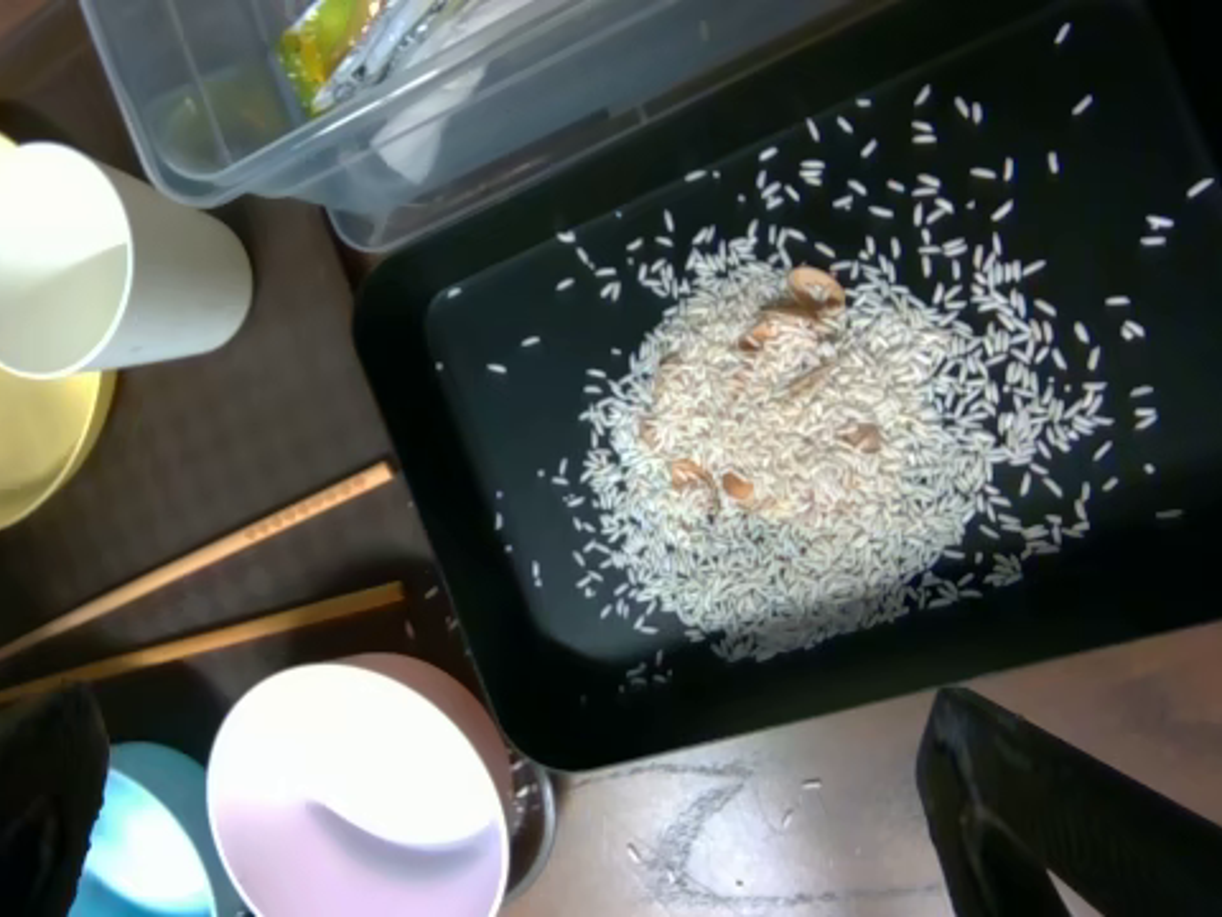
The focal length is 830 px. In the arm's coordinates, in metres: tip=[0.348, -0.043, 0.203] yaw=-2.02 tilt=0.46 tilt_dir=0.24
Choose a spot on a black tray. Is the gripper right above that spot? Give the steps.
Black tray: pixel (1157, 574)
Going straight down, the gripper lands at: (682, 507)
Offset right in the picture ~ 0.142 m
Offset up in the picture ~ -0.014 m
Picture right, in the arm's axes = (cos(yaw), sin(yaw)) = (cos(-2.02), sin(-2.02)) = (-0.434, -0.901)
Picture up, in the arm's axes = (-sin(yaw), cos(yaw)) = (0.901, -0.434)
Move = offset right * picture right + offset up * picture up = 0.142 * (-0.434, -0.901) + (-0.014) * (0.901, -0.434) = (-0.074, -0.122) m
Target = tip + move = (0.348, -0.043) + (-0.074, -0.122) = (0.274, -0.165) m
Distance to move = sqrt((-0.074)**2 + (-0.122)**2) = 0.143 m
Lined up (within 0.02 m)? 0.143 >= 0.02, so no
